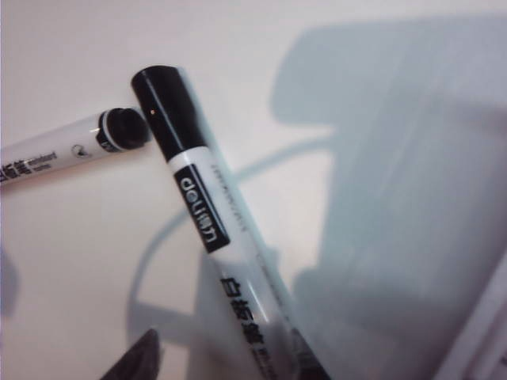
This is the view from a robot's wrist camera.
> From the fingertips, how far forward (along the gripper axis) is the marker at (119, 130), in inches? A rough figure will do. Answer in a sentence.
Along the tool axis, the marker at (119, 130) sits beyond the tool tip by 2 inches.
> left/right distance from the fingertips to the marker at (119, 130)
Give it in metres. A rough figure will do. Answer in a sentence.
The lateral move that lines the hand up with the marker at (119, 130) is 0.04 metres left.
